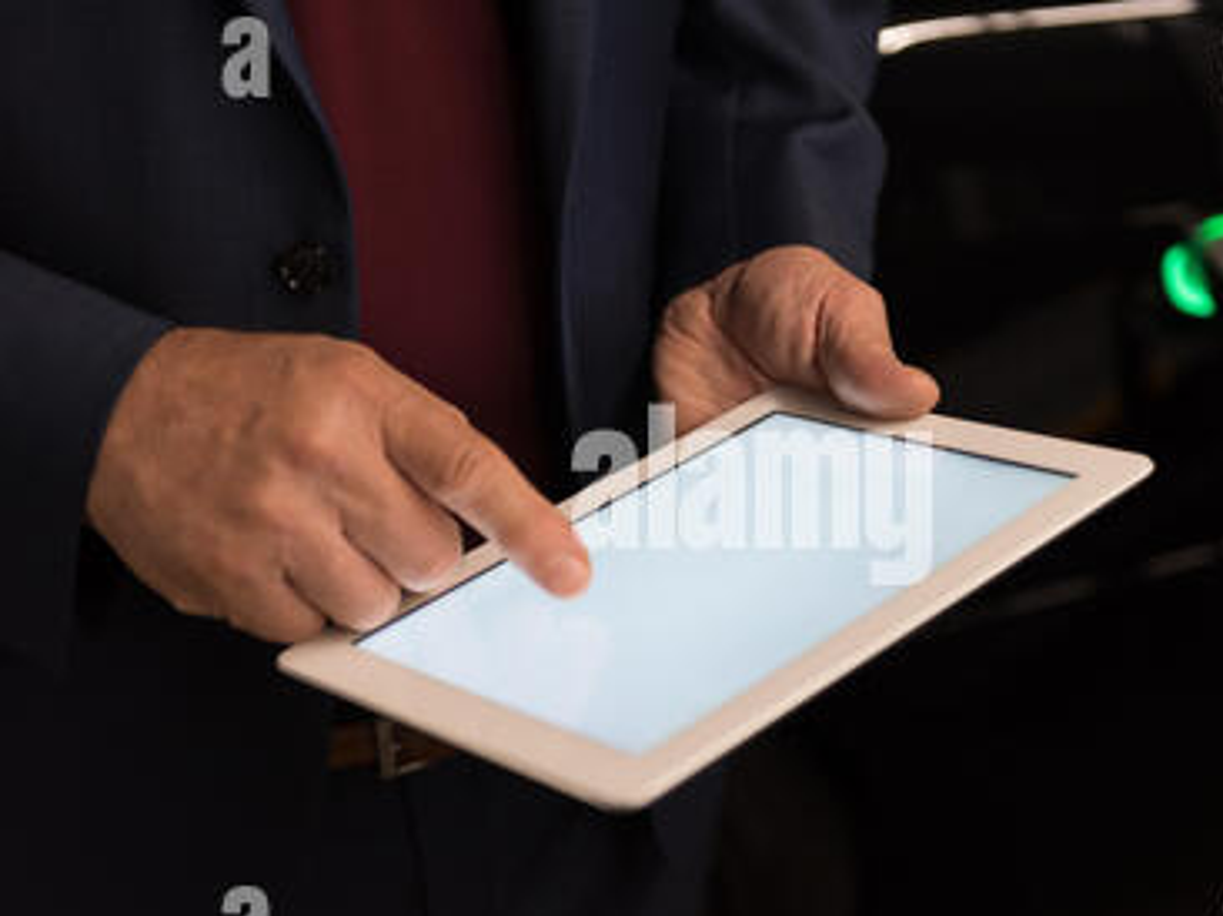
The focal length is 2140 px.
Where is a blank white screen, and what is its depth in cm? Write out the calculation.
Pixel: (706, 590)
Edges: (399, 663), (1067, 476)
Apparent size = √((1067 - 399)² + (663 - 476)²) = 694 px
Real size ≈ 18.1 cm
Distance = focal length × real size / apparent size = 2140 × 18.1 / 694 = 55.8 cm
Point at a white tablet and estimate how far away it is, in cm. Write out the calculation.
Pixel: (713, 593)
Edges: (319, 687), (1147, 459)
Apparent size = √((1147 - 319)² + (687 - 459)²) = 859 px
Real size ≈ 22.7 cm
Distance = focal length × real size / apparent size = 2140 × 22.7 / 859 = 56.6 cm
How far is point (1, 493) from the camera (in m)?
0.56
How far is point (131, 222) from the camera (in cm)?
58.4
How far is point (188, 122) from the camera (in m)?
0.57
